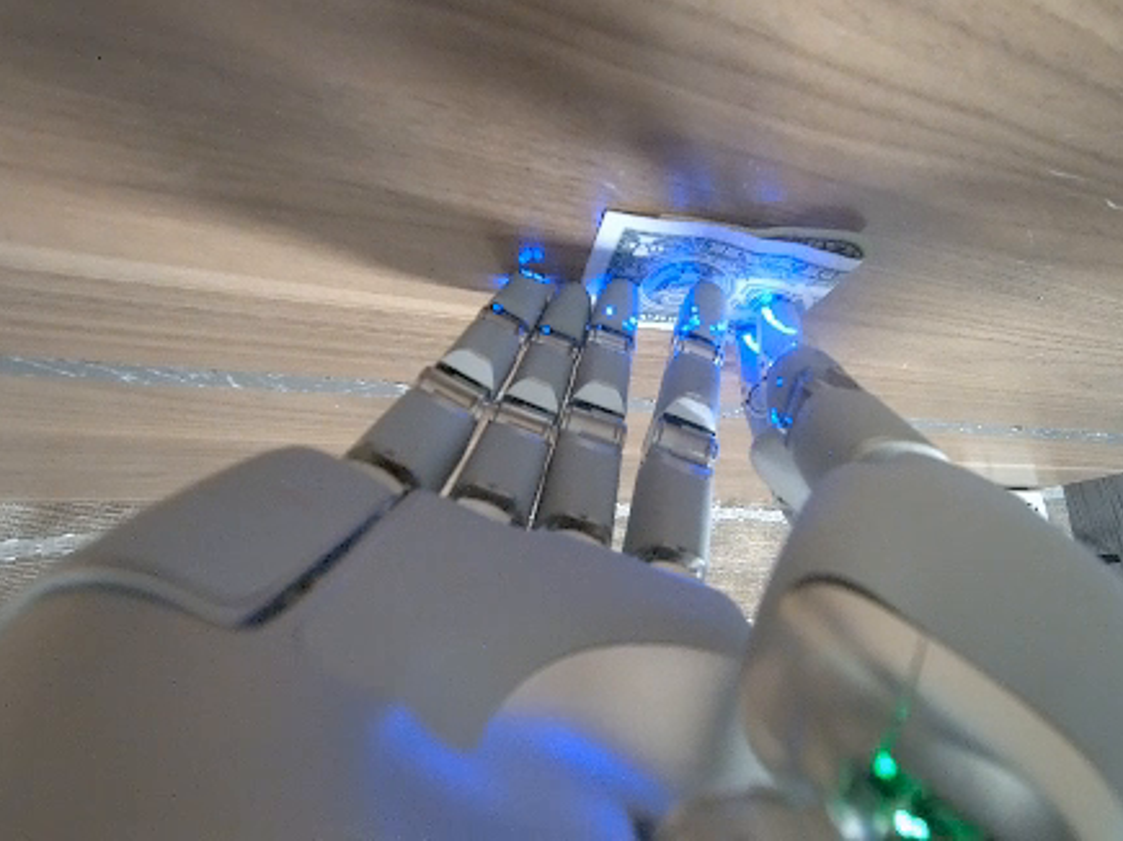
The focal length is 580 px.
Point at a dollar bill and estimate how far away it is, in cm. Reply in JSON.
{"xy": [667, 251], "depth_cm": 16.8}
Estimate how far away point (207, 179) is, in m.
0.135
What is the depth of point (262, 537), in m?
0.061
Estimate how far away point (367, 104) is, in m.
0.119
